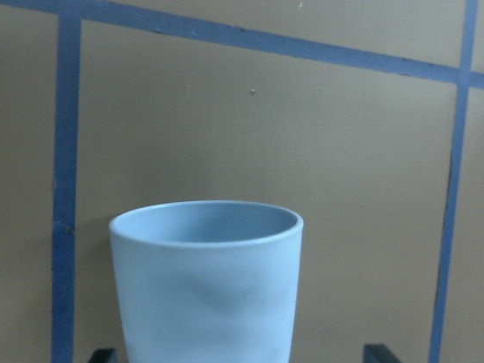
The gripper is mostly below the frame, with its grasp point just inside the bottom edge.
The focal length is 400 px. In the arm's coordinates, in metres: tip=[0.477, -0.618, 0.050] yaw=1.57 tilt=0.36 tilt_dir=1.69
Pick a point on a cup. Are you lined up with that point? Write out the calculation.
Cup: pixel (206, 269)
Going straight down, the gripper lands at: (237, 355)
Error right in the picture ≈ -0.017 m
Error up in the picture ≈ 0.039 m
Picture right, in the arm's axes = (cos(yaw), sin(yaw)) = (cos(1.57), sin(1.57)) = (0.001, 1.000)
Picture up, in the arm's axes = (-sin(yaw), cos(yaw)) = (-1.000, 0.001)
Move = error right * picture right + error up * picture up = -0.017 * (0.001, 1.000) + 0.039 * (-1.000, 0.001) = (-0.039, -0.017) m
New position = tip + move = (0.477, -0.618) + (-0.039, -0.017) = (0.438, -0.635) m
Distance to move = sqrt((-0.039)^2 + (-0.017)^2) = 0.043 m
Lined up (within 0.02 m)? 0.043 >= 0.02, so no
